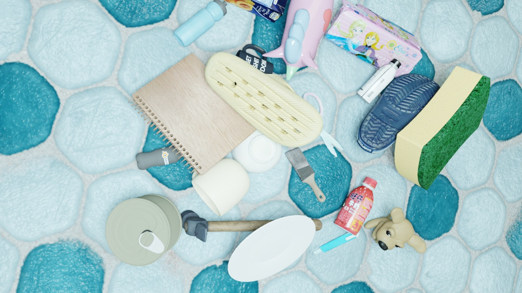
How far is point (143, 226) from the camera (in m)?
0.694
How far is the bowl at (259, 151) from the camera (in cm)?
81.5
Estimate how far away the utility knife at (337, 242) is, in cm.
90.2
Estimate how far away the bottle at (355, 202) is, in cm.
88.9
